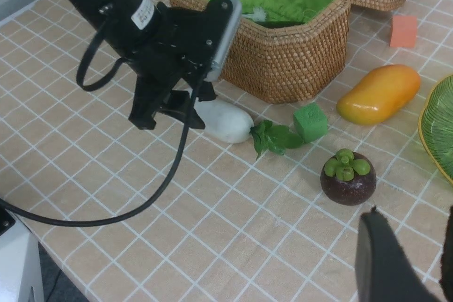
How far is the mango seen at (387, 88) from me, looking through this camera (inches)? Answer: 22.1 in.
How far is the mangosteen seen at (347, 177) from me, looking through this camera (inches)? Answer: 18.6 in.
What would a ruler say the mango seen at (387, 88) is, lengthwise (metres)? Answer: 0.110 m.
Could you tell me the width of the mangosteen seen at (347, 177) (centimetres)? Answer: 6.3 cm.
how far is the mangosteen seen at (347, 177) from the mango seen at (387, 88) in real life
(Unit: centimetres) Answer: 15.8 cm.
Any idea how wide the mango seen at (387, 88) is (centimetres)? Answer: 6.4 cm.
